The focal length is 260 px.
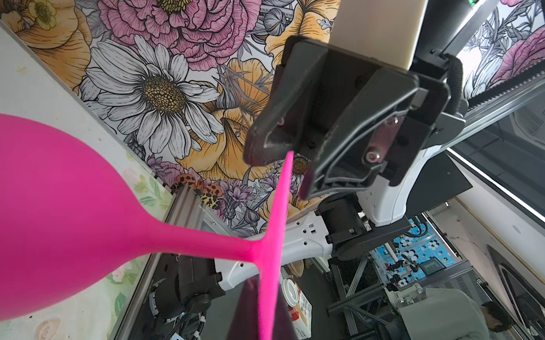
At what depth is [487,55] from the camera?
0.617 m

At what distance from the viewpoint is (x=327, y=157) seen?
108mm

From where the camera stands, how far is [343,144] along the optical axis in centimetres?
11.2

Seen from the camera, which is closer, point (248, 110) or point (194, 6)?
point (194, 6)

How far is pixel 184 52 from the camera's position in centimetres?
57.2

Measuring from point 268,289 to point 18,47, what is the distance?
2.243 ft

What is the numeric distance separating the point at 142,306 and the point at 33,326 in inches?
6.06

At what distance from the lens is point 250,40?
0.567 m

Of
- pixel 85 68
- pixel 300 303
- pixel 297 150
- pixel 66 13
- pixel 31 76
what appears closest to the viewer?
pixel 297 150

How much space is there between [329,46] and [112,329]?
0.477 meters

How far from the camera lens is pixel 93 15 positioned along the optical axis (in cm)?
52.2

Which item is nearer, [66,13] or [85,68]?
[66,13]

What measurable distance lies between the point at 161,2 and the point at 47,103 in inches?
11.68

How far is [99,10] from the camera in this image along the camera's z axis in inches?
20.42

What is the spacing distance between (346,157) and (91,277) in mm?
131

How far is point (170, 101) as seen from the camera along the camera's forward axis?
0.626 m

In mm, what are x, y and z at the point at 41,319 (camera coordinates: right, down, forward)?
(-294, 177, 331)

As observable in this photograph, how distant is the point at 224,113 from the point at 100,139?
0.927ft

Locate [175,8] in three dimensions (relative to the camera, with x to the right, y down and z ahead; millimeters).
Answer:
(-212, -329, 526)

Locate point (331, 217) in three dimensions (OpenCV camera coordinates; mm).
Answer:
(95, 70, 431)

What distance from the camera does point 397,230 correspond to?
0.416 m

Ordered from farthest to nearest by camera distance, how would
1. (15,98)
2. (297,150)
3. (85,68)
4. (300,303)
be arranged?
(300,303) > (85,68) > (15,98) > (297,150)

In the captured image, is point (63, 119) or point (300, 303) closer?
point (63, 119)
